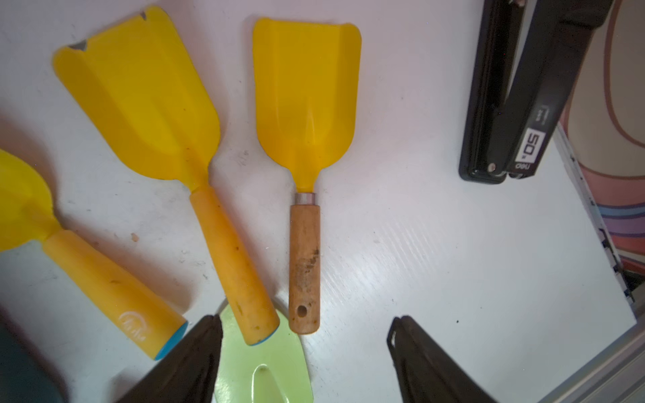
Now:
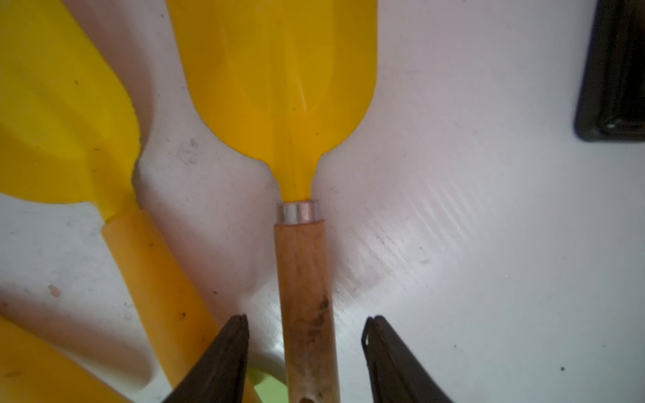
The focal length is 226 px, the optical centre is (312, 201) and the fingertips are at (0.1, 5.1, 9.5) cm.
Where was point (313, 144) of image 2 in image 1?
[317, 162]
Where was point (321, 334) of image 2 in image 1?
[313, 269]
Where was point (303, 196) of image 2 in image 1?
[309, 190]
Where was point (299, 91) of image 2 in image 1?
[313, 133]
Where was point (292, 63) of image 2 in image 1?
[311, 119]
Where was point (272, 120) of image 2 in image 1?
[296, 146]
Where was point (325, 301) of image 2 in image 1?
[317, 250]
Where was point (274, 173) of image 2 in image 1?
[293, 175]
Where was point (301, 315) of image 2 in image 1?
[303, 256]
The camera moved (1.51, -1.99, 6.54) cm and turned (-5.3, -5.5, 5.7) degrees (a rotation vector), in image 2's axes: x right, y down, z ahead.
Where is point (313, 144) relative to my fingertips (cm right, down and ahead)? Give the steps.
In image 1: (317, 162)
Lens distortion: small
With the camera's turn undone = (317, 162) rotated by (5.3, 5.5, -5.7) degrees = (334, 138)
Disparity in x = 334 - 313 = 21 px
Pixels from centre = 334 - 312 = 22 px
Depth = (focal length × move right - pixels from centre × move ahead) / disparity = (226 × 1.51 - 22 × 6.54) / 21 = (341.26 - 143.88) / 21 = 197.38 / 21 = 9.4 cm
Right of the camera ≈ 0.0 cm
Down from the camera ≈ -2.2 cm
Offset = (right, down, depth) - fingertips = (0.0, -2.2, 9.4) - (0.1, 5.1, 9.5) = (-0.1, -7.3, -0.1) cm
Between the fingers? no
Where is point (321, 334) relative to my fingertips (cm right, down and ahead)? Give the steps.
In image 1: (313, 269)
Lens distortion: small
With the camera's turn undone = (313, 269) rotated by (5.3, 5.5, -5.7) degrees = (340, 246)
Disparity in y = 246 - 334 = -88 px
Pixels from centre = 246 - 201 = 45 px
Depth = (focal length × move down - pixels from centre × move ahead) / disparity = (226 × (-1.99) - 45 × 6.54) / (-88) = (-449.74 - 294.3) / (-88) = -744.04 / (-88) = 8.5 cm
Right of the camera ≈ 0.4 cm
Down from the camera ≈ 4.7 cm
Offset = (right, down, depth) - fingertips = (0.4, 4.7, 8.5) - (0.1, 5.1, 9.5) = (0.3, -0.4, -1.0) cm
Between the fingers? yes
